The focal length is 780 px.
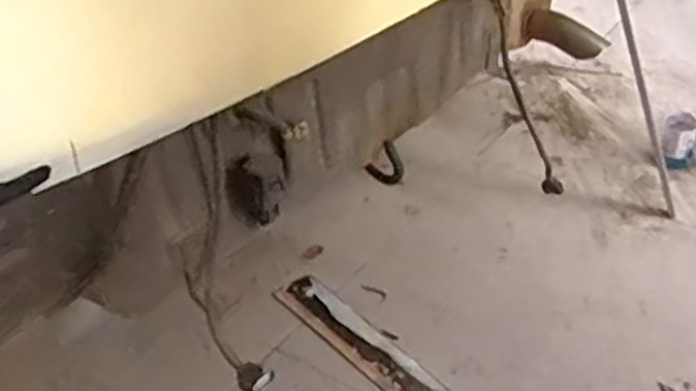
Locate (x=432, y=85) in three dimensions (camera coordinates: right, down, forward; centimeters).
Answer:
(9.8, -12.7, 89.5)

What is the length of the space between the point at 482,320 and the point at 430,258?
16.0 cm

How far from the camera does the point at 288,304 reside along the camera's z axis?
118.3 centimetres

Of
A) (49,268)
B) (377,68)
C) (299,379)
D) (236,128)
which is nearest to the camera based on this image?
(49,268)

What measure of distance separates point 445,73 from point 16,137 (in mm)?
634

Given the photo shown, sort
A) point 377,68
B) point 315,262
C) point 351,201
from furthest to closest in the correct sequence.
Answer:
point 351,201
point 315,262
point 377,68

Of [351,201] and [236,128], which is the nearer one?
[236,128]

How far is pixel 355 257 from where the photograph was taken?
1255 millimetres

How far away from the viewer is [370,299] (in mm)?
1180

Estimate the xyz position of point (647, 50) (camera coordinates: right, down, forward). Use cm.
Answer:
(68.6, -33.4, 172.3)

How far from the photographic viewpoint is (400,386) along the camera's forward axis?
103.7cm

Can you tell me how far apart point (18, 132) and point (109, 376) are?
83.1 cm

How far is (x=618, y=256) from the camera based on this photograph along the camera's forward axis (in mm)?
1208

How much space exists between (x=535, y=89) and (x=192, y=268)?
117.7cm

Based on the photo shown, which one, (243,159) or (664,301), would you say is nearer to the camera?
(243,159)

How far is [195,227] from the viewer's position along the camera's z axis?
655 mm

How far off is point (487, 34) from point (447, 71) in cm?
8.0

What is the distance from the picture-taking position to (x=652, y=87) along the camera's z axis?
170.9cm

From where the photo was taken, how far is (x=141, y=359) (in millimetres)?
1118

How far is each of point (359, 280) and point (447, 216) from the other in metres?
0.213

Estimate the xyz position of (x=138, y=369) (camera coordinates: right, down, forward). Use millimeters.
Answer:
(-282, 239, 1103)

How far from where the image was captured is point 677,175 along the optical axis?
1.354 metres

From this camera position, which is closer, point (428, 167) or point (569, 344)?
point (569, 344)
